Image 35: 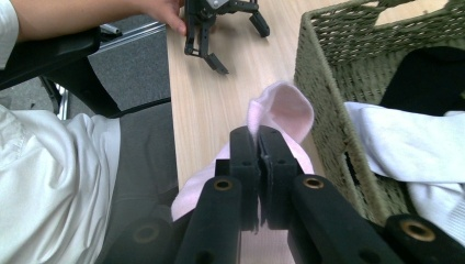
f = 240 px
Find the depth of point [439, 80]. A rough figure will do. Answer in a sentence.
The depth at point [439, 80] is 12 in.
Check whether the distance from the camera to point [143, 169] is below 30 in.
Yes
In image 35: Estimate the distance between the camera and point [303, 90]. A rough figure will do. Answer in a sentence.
Point [303, 90] lies at roughly 13 in from the camera.
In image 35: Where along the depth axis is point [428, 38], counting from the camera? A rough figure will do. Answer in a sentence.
Point [428, 38] sits 13 in from the camera.
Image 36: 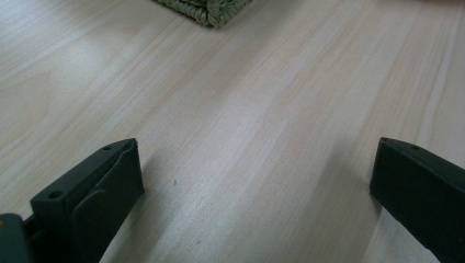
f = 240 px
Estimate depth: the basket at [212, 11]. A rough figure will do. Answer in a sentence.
The basket at [212, 11] has a depth from the camera of 5 in.
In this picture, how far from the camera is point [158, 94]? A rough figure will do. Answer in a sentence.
Relative to the camera, point [158, 94] sits at a depth of 5 in.
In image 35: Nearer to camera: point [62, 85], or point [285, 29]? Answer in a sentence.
Out of point [62, 85] and point [285, 29], closest to the camera is point [285, 29].
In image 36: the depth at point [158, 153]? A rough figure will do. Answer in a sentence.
From the lens, point [158, 153] is about 4 in away.
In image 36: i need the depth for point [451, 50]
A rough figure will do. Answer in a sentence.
Point [451, 50] appears at a camera distance of 5 in.
